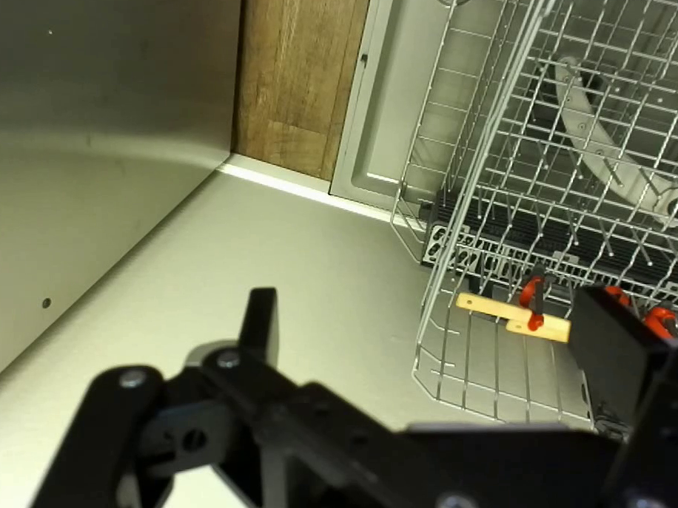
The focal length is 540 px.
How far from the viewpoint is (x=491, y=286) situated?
0.793 meters

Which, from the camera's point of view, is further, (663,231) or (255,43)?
(255,43)

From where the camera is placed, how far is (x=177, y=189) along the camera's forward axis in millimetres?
1060

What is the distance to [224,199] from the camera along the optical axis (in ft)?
3.974

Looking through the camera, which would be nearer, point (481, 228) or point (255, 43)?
point (481, 228)

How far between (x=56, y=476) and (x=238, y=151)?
1.317m

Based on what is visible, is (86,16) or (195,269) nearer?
(86,16)

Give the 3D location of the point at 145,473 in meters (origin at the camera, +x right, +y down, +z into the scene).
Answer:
(-0.038, 0.043, 0.104)

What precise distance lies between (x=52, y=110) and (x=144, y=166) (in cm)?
27.1

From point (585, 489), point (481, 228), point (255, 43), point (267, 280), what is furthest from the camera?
point (255, 43)

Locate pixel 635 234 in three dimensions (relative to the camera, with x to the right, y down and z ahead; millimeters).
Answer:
(365, -24, 680)

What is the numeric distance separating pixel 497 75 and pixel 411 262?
0.394m

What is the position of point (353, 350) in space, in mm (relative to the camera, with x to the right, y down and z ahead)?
(23, 158, 881)

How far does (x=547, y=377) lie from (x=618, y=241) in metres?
0.210

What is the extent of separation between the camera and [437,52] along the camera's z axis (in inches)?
37.32

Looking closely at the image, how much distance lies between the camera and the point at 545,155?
2.186ft

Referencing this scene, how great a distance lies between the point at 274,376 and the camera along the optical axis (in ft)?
0.360

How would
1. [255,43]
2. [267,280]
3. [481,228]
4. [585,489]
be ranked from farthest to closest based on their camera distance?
[255,43]
[267,280]
[481,228]
[585,489]

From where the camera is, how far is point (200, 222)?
1110 millimetres

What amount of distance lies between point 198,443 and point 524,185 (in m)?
0.685

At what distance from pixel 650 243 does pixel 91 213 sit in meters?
0.758

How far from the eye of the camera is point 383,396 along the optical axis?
81.2cm

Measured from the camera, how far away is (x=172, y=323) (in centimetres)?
85.3
